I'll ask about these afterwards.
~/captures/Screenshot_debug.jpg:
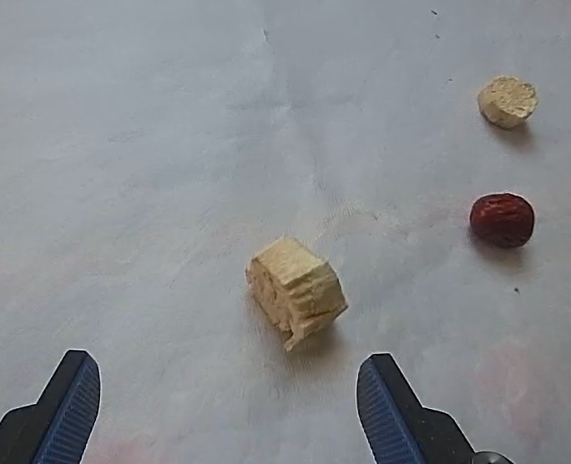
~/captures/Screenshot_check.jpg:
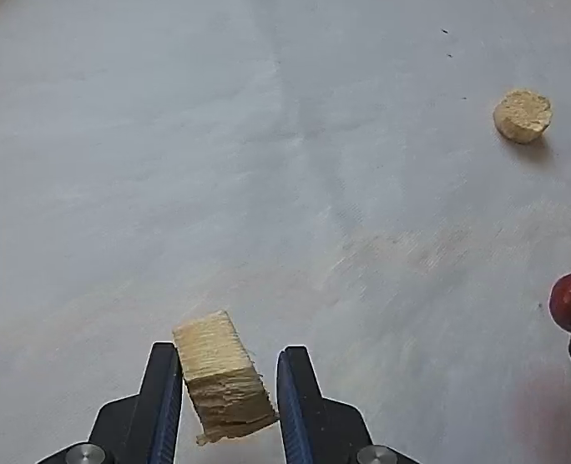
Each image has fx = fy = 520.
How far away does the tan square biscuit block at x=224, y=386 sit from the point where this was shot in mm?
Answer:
The tan square biscuit block at x=224, y=386 sits about 112 mm away.
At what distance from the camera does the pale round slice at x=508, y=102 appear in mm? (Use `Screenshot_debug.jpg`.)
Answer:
The depth is 223 mm.
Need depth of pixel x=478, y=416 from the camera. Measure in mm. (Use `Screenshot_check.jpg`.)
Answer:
164 mm or so.
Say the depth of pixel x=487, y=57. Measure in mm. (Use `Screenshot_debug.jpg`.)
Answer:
About 255 mm from the camera.
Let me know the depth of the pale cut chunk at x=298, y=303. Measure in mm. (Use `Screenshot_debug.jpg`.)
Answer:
Approximately 149 mm.
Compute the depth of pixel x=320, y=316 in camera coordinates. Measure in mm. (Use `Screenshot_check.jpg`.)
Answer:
It's 176 mm away.
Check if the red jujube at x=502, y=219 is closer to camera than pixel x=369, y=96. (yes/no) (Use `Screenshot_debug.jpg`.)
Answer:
Yes.
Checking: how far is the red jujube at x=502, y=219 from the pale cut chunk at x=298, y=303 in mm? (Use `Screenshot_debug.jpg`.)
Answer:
The distance is about 95 mm.
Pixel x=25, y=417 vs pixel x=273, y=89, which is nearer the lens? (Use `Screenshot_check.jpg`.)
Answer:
Pixel x=25, y=417, it seems.
